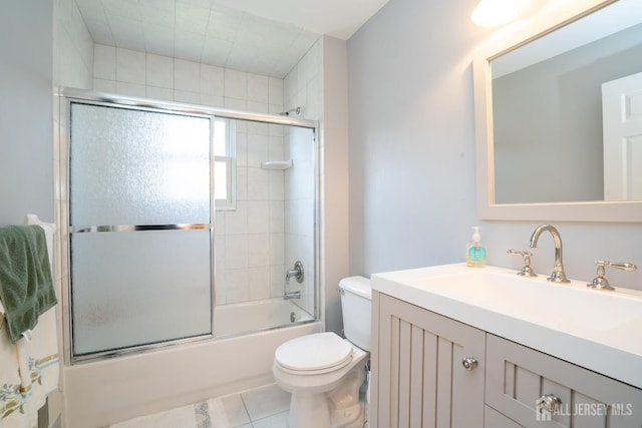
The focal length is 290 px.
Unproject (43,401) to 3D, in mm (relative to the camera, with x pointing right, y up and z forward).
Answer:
(-977, -661, 1008)

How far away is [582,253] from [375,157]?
115 cm

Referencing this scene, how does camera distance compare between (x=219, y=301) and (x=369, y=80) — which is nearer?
(x=369, y=80)

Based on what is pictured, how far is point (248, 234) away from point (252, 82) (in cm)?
143

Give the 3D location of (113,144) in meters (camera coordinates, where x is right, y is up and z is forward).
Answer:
(-1.14, 0.38, 1.57)

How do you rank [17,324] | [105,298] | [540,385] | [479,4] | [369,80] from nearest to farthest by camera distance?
[540,385]
[17,324]
[479,4]
[105,298]
[369,80]

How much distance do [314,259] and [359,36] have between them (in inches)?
63.5

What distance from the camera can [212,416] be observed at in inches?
64.1

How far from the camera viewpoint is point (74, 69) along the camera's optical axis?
1691 mm

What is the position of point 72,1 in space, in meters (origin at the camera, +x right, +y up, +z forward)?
(-1.44, 1.23, 1.66)

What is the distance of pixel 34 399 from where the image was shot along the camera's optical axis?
0.95m

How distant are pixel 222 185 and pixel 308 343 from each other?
1.65 metres

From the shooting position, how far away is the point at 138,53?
7.57 ft

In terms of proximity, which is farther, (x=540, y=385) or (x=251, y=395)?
(x=251, y=395)

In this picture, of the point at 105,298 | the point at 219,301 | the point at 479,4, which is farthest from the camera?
the point at 219,301

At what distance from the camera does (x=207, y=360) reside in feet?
5.74

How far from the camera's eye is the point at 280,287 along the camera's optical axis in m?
2.77

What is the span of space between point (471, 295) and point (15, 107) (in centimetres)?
181

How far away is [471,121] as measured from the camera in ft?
4.12

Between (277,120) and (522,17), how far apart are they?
4.70ft

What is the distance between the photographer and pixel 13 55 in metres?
1.02

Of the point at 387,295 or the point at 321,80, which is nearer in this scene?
the point at 387,295

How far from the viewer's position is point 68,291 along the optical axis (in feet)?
4.85
